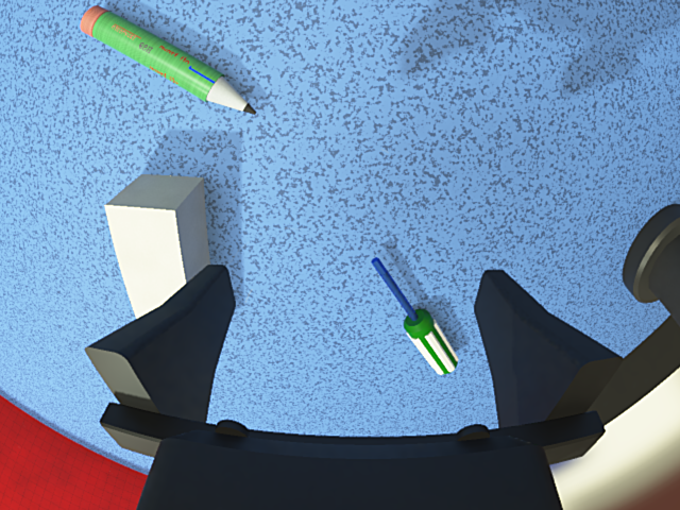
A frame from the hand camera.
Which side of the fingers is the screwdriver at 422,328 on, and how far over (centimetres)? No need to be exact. Probably 4 centimetres to the right.
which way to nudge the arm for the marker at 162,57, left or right Left, I think.
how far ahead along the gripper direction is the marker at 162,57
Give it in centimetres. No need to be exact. Estimated 7 centimetres.
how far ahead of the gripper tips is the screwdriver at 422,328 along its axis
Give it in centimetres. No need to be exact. 8 centimetres ahead.
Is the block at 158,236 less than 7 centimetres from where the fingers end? no
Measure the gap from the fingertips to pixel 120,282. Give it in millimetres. It measures 199 millimetres.
